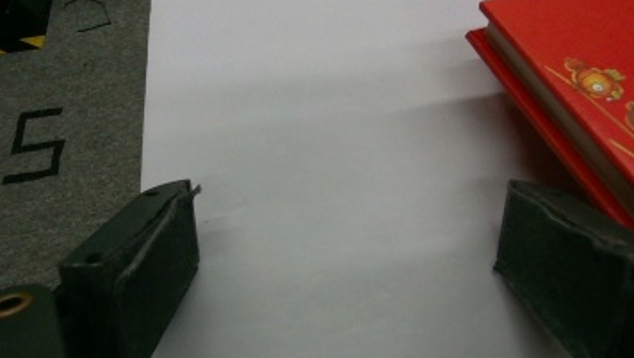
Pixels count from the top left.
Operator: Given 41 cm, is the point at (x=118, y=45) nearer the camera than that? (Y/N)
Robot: N
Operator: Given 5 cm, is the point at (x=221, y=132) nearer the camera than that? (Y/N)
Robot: N
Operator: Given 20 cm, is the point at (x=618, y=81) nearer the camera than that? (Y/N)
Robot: Y
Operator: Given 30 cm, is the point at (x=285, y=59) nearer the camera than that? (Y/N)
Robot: Y
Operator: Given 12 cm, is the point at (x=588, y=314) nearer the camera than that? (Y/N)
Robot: Y
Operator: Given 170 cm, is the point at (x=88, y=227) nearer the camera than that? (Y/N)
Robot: Y
